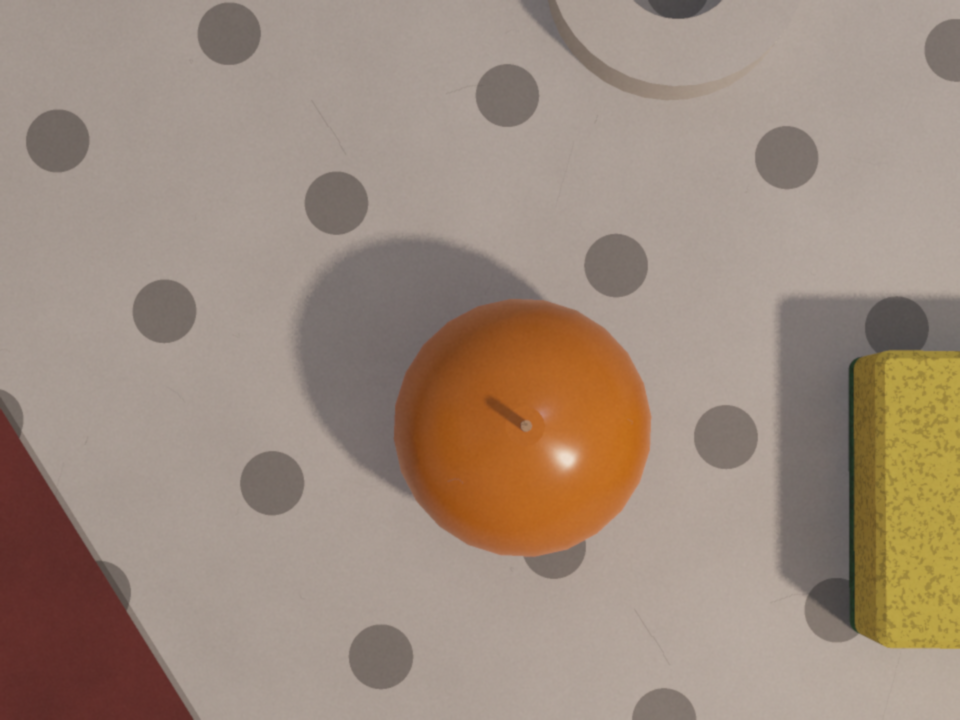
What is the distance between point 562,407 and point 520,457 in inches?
0.59

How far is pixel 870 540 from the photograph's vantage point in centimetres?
43.6

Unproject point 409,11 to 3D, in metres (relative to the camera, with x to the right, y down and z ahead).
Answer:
(-0.019, -0.093, 0.469)

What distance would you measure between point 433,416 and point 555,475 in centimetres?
3.2

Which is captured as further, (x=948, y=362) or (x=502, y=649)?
(x=502, y=649)

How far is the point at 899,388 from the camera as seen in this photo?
430mm

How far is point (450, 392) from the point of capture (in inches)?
16.17

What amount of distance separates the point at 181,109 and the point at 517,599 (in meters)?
0.157

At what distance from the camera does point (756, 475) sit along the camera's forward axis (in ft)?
1.520

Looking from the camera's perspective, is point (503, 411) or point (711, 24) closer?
point (503, 411)

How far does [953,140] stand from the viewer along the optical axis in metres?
0.467

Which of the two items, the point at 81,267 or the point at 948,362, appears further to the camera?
the point at 81,267

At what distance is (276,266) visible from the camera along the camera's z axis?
1.529 feet

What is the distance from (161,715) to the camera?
1280mm

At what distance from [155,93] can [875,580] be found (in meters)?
0.225

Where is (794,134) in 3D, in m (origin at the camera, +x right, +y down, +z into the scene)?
(0.084, -0.060, 0.468)

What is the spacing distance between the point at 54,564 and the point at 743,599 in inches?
35.84

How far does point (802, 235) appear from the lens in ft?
1.530

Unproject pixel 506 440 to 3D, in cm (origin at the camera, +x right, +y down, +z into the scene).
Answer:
(0.6, 1.9, 40.6)

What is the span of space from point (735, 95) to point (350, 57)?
0.338 feet

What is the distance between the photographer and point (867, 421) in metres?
0.440
